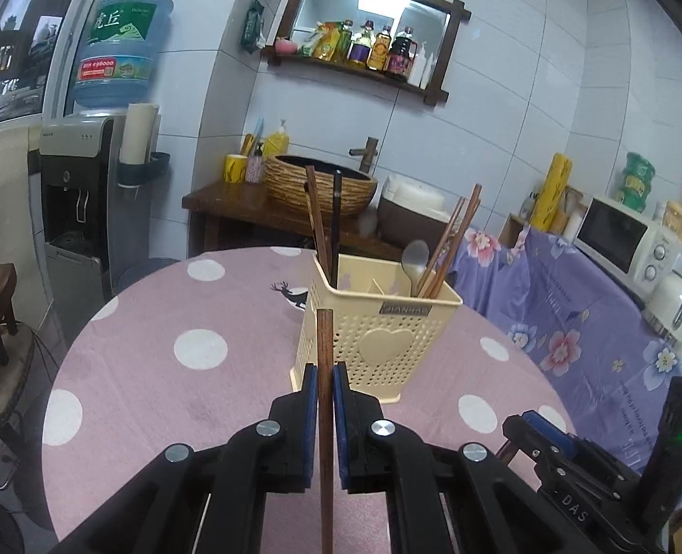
**Question:** Tell me the distance between the cream perforated utensil holder at (376,336) and the pale spoon at (413,258). [m] Reply in plain English.
**Answer:** As the crow flies, the cream perforated utensil holder at (376,336) to the pale spoon at (413,258) is 0.09 meters.

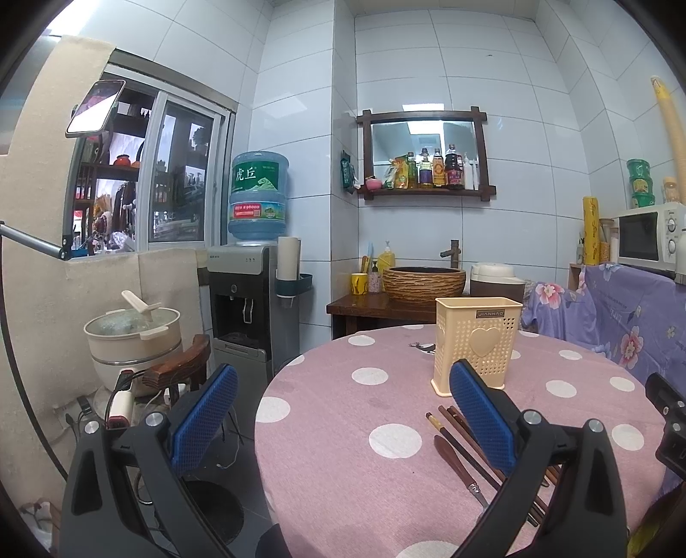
**Question:** Tell me the distance between the dark-handled utensil at (455,466) and the pot at (133,335). [m] Reply in plain English.
**Answer:** As the crow flies, the dark-handled utensil at (455,466) to the pot at (133,335) is 0.63 meters.

